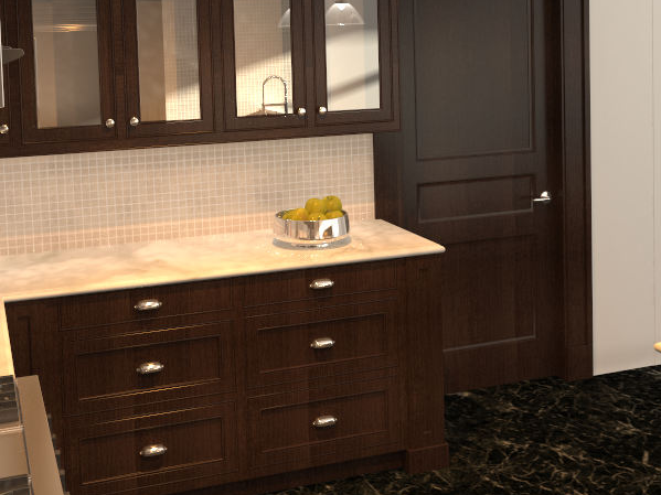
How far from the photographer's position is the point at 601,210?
4.94m

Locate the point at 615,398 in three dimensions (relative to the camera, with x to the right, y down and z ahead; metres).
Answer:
(1.34, 0.70, 4.81)

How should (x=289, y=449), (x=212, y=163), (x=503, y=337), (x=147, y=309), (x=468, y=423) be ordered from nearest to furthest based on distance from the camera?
(x=147, y=309), (x=289, y=449), (x=212, y=163), (x=468, y=423), (x=503, y=337)

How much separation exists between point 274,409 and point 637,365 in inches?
88.1

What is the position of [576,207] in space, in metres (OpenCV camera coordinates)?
(1.22, -0.20, 4.87)

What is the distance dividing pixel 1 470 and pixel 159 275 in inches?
61.7

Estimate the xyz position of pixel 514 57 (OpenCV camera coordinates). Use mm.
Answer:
(904, -923, 4705)

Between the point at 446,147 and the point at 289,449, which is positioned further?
the point at 446,147

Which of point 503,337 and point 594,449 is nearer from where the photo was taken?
point 594,449

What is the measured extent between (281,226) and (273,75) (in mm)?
609

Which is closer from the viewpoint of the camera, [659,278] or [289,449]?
[289,449]

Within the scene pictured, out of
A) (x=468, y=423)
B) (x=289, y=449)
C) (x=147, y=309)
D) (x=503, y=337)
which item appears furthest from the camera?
(x=503, y=337)

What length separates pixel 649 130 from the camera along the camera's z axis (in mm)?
4954

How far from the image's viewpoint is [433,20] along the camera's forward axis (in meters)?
4.51

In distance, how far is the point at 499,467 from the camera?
4.13 m

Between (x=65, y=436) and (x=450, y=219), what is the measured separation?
81.6 inches

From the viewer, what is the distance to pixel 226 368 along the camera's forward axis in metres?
3.74

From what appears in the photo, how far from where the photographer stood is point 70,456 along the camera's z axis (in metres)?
3.59

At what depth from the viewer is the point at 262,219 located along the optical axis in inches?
170

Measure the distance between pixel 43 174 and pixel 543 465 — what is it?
2.34m

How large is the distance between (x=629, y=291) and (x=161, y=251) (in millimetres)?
2486

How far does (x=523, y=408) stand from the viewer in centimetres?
472

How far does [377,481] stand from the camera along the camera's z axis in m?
4.04
